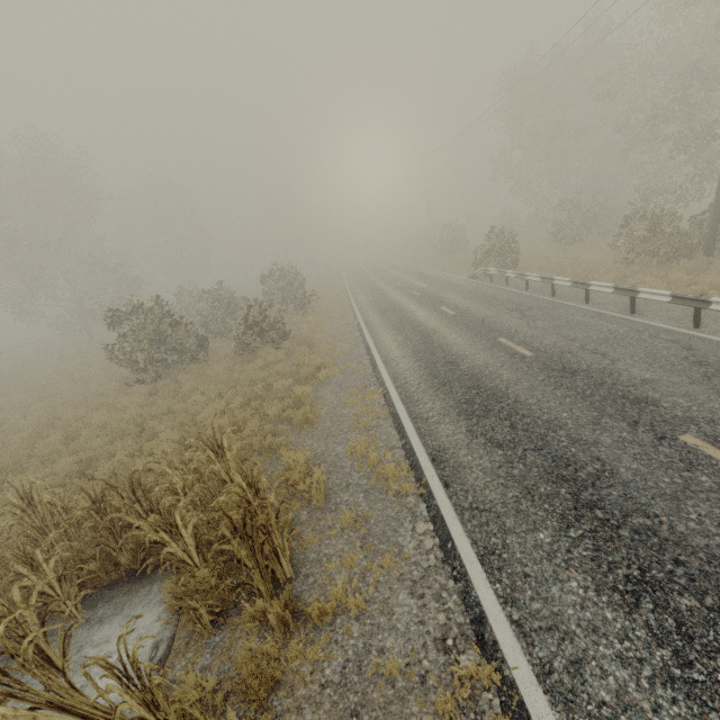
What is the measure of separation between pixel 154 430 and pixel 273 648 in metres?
8.42

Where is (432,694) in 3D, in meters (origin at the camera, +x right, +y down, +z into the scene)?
(0.66, 3.06, 3.29)

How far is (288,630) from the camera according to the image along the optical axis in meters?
4.14

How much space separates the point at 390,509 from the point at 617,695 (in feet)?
10.4

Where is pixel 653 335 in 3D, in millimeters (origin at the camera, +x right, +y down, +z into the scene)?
(7193, -594, 8836)

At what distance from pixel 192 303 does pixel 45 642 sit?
29278 mm

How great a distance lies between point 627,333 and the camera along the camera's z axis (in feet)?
30.4

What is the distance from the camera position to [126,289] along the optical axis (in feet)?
110

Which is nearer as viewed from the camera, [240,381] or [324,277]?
[240,381]

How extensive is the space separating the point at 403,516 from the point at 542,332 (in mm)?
7643

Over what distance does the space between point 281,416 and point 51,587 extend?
5334 millimetres

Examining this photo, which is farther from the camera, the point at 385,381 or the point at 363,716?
the point at 385,381

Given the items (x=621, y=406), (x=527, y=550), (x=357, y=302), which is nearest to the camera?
(x=527, y=550)

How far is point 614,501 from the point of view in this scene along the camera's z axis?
4500mm

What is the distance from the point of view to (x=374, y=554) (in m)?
4.88

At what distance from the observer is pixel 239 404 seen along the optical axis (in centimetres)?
1080

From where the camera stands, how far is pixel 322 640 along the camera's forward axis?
391 cm

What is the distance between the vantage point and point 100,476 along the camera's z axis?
8.52m

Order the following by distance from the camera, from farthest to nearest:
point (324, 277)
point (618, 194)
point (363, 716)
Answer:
1. point (324, 277)
2. point (618, 194)
3. point (363, 716)

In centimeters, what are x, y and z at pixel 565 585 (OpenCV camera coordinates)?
(213, 233, 373)

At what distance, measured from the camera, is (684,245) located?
1438cm

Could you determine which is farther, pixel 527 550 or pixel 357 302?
pixel 357 302
